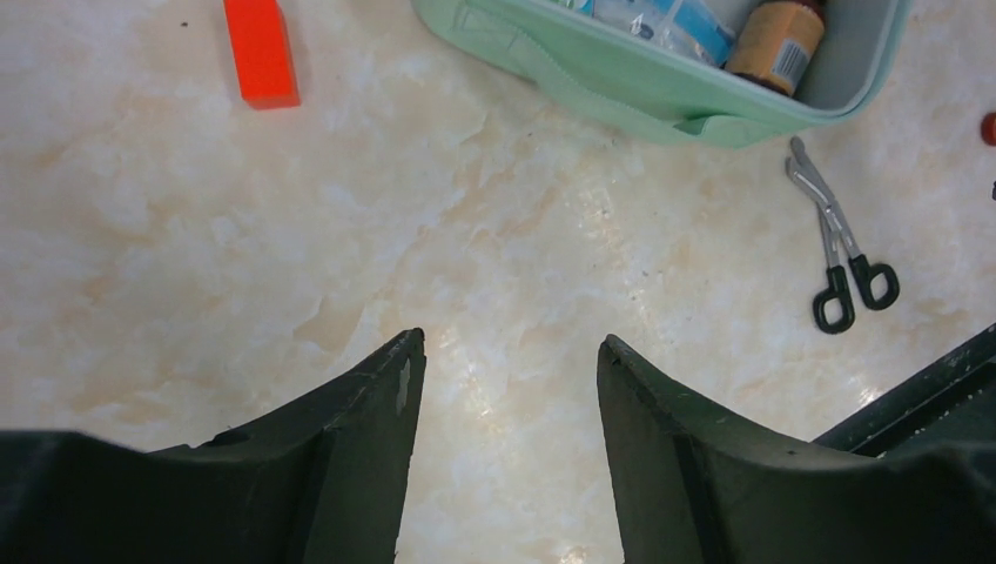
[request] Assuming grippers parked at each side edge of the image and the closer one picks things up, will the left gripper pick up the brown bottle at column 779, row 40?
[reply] no
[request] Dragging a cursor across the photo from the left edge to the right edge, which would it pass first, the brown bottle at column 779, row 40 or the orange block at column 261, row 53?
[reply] the orange block
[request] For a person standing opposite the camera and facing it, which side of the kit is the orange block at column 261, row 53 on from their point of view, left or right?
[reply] right
